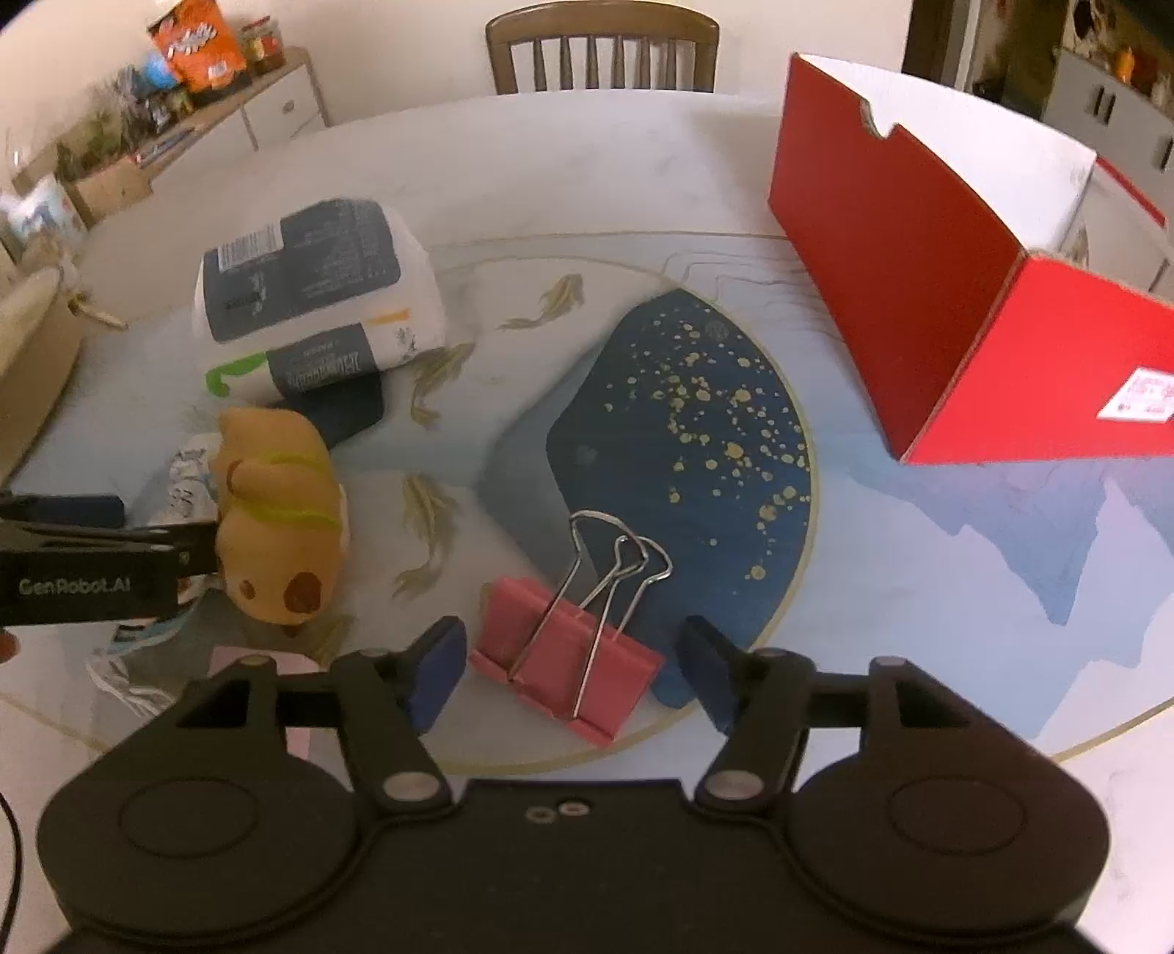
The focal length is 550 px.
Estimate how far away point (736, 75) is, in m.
0.842
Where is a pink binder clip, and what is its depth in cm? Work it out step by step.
Location: (577, 667)
Edges: (524, 579), (659, 666)
Span in the image = √((659 − 524)² + (666 − 579)²) = 161 px
Physical span ≈ 4.1 cm
Depth = focal length × physical span ÷ span in the image = 550 × 4.1 ÷ 161 = 14.0 cm
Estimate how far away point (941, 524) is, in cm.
17.8
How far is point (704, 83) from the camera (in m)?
0.779
